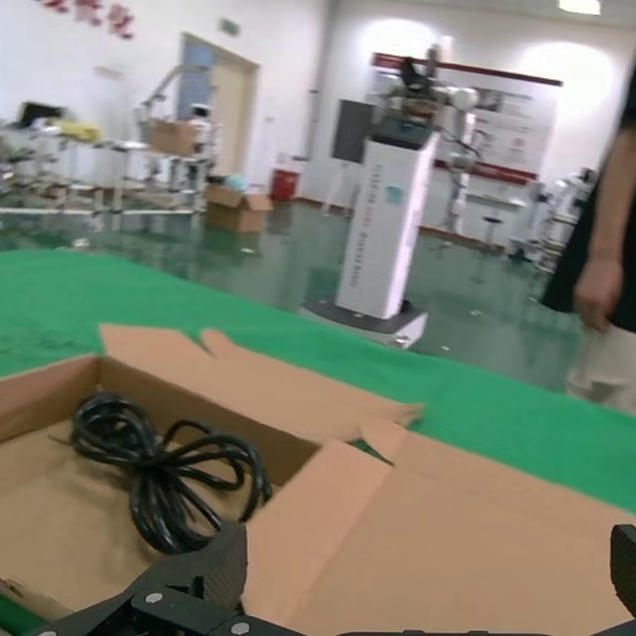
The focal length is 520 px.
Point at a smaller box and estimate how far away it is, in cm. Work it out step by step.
Pixel: (232, 211)
Endpoints: (208, 204), (265, 216)
Size in the image = sqrt((265 - 208)^2 + (216 - 204)^2) = 58 px
True size: about 58.9 cm
Depth = focal length * true size / size in the image = 520 * 58.9 / 58 = 528.1 cm
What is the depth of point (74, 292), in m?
0.75
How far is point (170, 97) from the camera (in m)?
5.63
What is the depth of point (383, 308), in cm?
260.0
